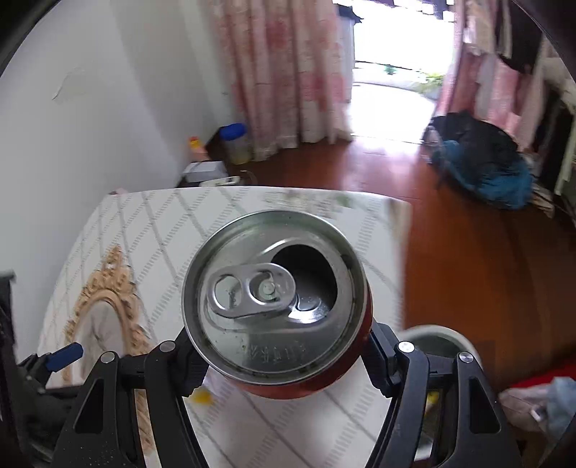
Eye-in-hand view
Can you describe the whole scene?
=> A can with a pull tab is held up close to the camera by a dark gripper, above a table with a light patterned cover. Behind it are a reddish-brown floor, pink and white curtains, a bright opening and a dark blue bag-like bundle on the right.
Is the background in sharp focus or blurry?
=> Somewhat blurry
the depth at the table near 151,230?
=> The table near 151,230 sits about 27.3 centimetres away.
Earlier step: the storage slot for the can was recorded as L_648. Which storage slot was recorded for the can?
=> L_648
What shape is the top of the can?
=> Round
